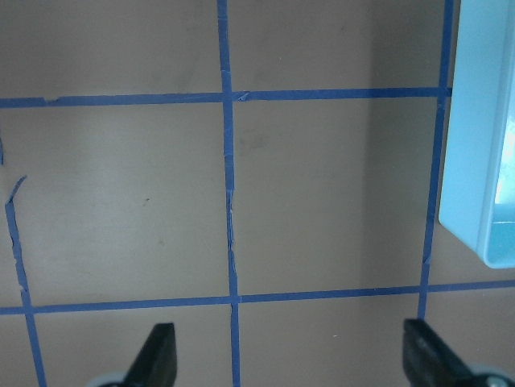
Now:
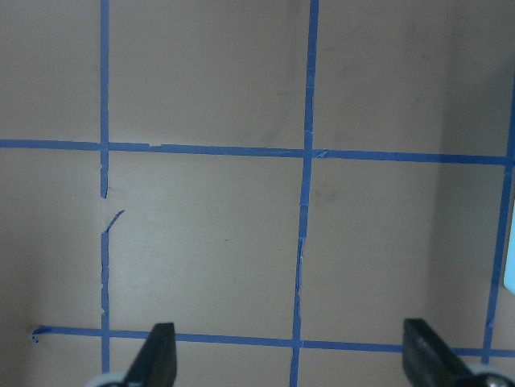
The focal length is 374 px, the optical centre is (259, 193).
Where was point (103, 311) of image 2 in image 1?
[21, 287]
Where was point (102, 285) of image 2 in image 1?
[16, 260]
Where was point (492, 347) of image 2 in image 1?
[429, 282]
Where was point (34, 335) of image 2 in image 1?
out of view
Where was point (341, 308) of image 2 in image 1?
[277, 259]
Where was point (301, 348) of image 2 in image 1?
[239, 304]
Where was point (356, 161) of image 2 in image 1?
[280, 102]
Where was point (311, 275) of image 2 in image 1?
[243, 228]
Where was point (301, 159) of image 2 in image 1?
[220, 103]
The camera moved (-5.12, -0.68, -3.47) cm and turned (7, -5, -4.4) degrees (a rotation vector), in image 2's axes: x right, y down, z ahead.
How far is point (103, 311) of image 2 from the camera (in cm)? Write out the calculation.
Match in image 1: (21, 287)
Lens distortion: small
Corrected for the turn = (21, 287) rotated by (-7, 5, 4.4) degrees = (49, 314)
Shift in x = 49 − 103 = -54 px
Pixels from centre = 49 − 259 = -210 px
Depth = (focal length × move right − pixels from centre × move ahead) ÷ shift = (374 × (-5.12) − (-210) × (-3.47)) ÷ (-54) = (-1914.88 − 728.7) ÷ (-54) = -2643.58 ÷ (-54) = 49.0 cm
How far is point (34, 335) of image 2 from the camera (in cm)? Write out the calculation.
Match in image 1: out of view, so can't triangulate
Depth by eye ≈ 49.1 cm
